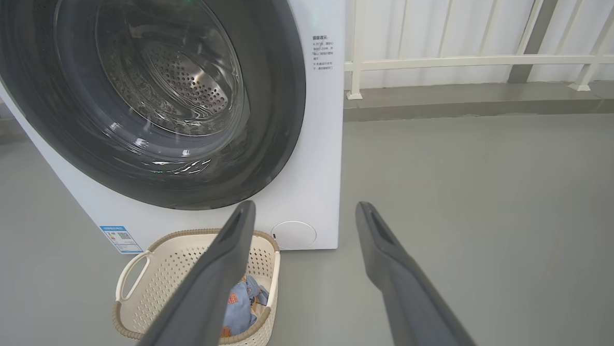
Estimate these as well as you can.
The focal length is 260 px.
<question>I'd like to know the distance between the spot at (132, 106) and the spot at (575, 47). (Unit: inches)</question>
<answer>70.4</answer>
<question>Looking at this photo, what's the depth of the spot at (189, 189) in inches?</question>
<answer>18.5</answer>
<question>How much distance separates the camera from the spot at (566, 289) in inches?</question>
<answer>21.4</answer>
